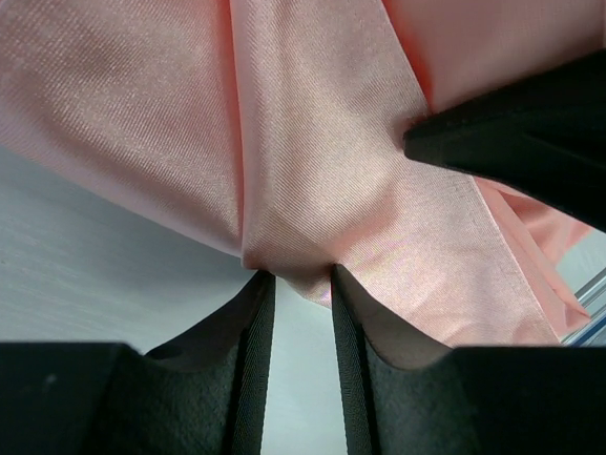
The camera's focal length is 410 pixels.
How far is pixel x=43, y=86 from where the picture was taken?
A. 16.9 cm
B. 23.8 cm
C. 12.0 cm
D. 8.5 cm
D.
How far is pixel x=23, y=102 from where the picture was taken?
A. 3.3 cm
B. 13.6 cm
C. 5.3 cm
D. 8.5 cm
D.
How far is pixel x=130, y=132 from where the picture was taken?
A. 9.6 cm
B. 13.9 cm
A.
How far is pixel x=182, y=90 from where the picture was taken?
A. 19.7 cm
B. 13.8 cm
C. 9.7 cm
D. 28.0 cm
C.
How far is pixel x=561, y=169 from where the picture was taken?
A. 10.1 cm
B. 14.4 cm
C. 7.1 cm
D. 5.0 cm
A.
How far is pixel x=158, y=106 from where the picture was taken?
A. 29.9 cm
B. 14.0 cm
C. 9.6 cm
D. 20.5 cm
C.
